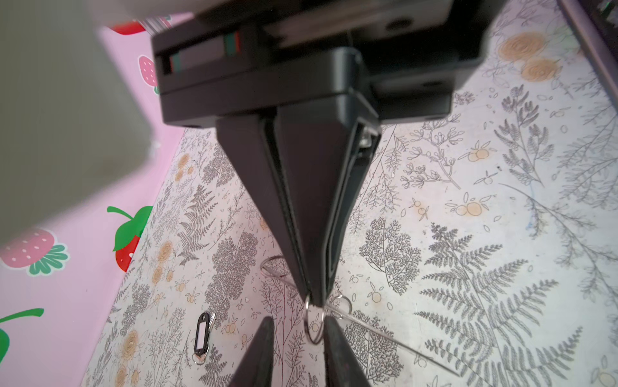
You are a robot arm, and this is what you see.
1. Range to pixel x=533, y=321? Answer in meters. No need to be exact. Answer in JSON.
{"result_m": 0.16}
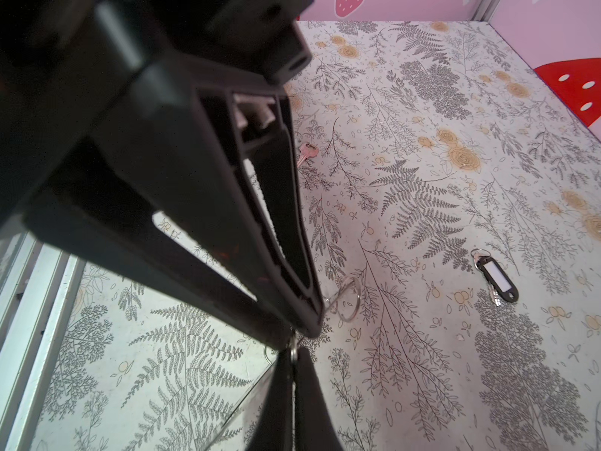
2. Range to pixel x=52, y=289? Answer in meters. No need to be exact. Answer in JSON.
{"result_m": 0.24}
